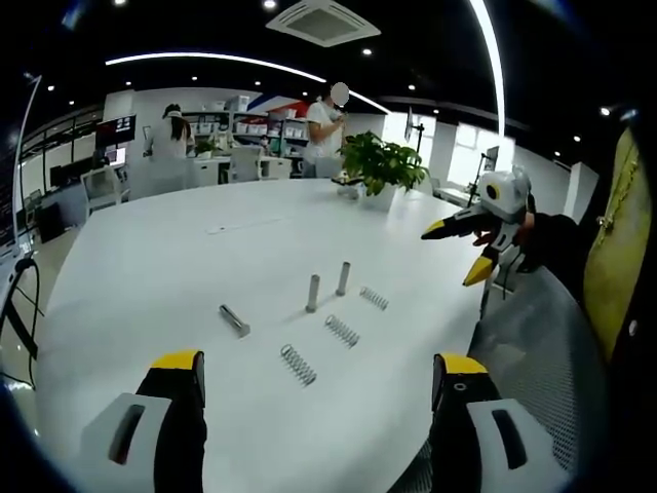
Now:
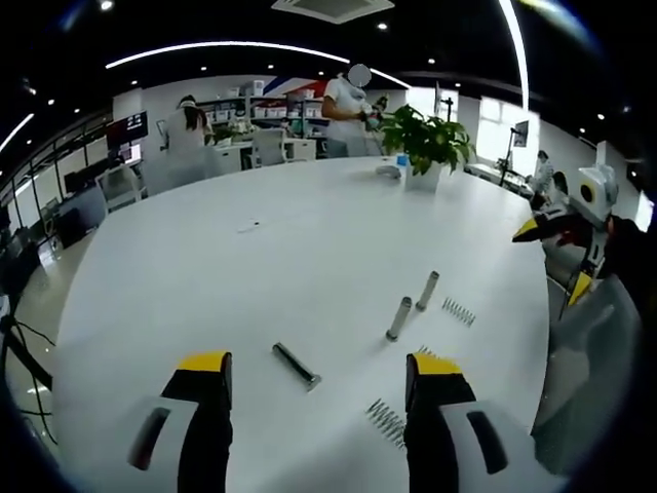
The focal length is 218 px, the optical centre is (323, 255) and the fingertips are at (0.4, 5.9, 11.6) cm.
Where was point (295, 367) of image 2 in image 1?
[233, 321]
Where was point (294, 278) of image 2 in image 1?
[245, 268]
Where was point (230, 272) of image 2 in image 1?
[198, 261]
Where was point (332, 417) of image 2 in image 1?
[254, 356]
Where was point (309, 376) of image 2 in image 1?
[241, 327]
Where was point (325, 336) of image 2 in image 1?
[259, 305]
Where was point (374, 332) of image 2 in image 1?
[297, 306]
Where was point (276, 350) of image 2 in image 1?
[222, 310]
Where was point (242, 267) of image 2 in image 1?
[208, 258]
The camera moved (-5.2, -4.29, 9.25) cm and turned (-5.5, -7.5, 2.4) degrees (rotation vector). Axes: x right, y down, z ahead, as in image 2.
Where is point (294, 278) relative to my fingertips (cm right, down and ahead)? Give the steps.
Match in image 1: (245, 268)
Lens distortion: small
Corrected for the turn = (245, 268) rotated by (5.5, 7.5, -2.4) degrees = (276, 249)
Shift in y = 249 − 278 = -29 px
Pixels from centre = 249 − 255 = -6 px
Depth = (focal length × move down − pixels from centre × move ahead) / shift = (218 × (-4.29) − (-6) × 9.25) / (-29) = (-935.22 − (-55.5)) / (-29) = -879.72 / (-29) = 30.3 cm
Right of the camera = (x − centre x) × depth / focal length = (294 − 323) × 30.3 / 218 = -4.0 cm
Down from the camera = (y − centre y) × depth / focal length = (278 − 255) × 30.3 / 218 = 3.2 cm
Offset = (right, down, depth) − fingertips = (-4.0, 3.2, 30.3) − (0.4, 5.9, 11.6) = (-4.4, -2.7, 18.7) cm
Between the fingers? no
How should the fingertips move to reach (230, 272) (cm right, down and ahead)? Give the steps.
Match in image 1: (198, 261)
Lens distortion: large, but it has little effect on this depth
Corrected for the turn = (198, 261) rotated by (5.5, 7.5, -2.4) degrees = (233, 245)
Shift in y = 245 − 272 = -27 px
Pixels from centre = 245 − 255 = -10 px
Depth = (focal length × move down − pixels from centre × move ahead) / shift = (218 × (-4.29) − (-10) × 9.25) / (-27) = (-935.22 − (-92.5)) / (-27) = -842.72 / (-27) = 31.2 cm
Right of the camera ≈ -14.2 cm
Down from the camera ≈ 2.6 cm
Offset = (right, down, depth) − fingertips = (-14.2, 2.6, 31.2) − (0.4, 5.9, 11.6) = (-14.6, -3.3, 19.6) cm
Between the fingers? no
